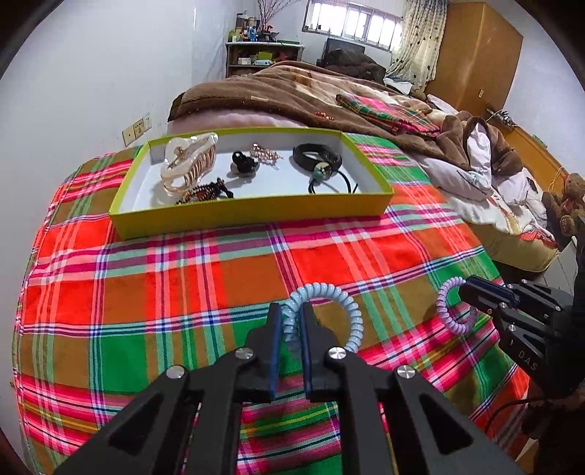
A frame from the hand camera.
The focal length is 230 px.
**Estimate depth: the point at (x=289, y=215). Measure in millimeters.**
Around 204 millimeters

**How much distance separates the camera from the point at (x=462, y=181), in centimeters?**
Around 49.1 centimeters

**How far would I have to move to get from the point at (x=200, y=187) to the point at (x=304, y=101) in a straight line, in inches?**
Around 19.3 inches

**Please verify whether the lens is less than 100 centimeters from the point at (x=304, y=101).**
Yes

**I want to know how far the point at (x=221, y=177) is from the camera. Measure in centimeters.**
Around 23.9 centimeters

